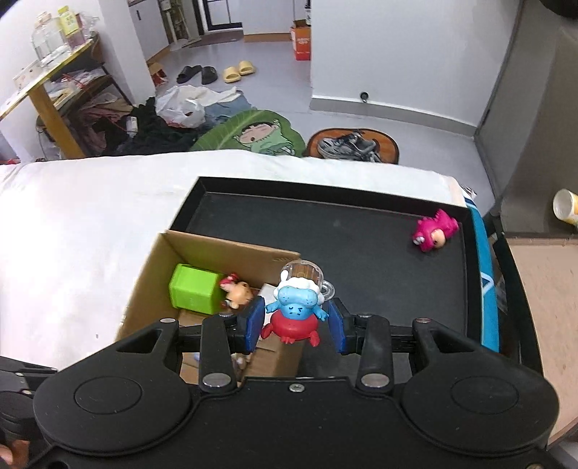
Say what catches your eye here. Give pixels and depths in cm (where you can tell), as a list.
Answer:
- wooden board [542,307]
- black tray [361,231]: 36.7 cm
- cardboard box [152,274]: 25.4 cm
- pink toy [434,233]: 31.7 cm

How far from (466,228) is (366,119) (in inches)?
43.80

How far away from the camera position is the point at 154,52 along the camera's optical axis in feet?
6.298

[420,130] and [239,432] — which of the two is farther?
[420,130]

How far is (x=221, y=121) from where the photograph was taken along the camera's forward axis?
1.287 m

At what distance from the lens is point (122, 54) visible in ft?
3.517

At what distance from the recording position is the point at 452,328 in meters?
0.286

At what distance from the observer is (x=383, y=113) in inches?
48.84

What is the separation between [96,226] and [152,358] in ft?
1.576

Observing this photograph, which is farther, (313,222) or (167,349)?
(313,222)

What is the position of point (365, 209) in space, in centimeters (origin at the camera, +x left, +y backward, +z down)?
(-9.8, -38.5, -4.3)

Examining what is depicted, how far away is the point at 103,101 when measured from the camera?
117.2 cm

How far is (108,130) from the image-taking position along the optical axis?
1195 millimetres

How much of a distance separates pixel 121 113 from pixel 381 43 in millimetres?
1508

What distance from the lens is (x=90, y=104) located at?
3.588 ft

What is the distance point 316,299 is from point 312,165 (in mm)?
343

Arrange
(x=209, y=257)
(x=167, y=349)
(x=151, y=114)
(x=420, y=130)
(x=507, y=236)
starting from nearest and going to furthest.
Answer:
(x=167, y=349) < (x=209, y=257) < (x=507, y=236) < (x=151, y=114) < (x=420, y=130)

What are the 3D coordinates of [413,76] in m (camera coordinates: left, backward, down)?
(-0.553, -1.041, -0.781)
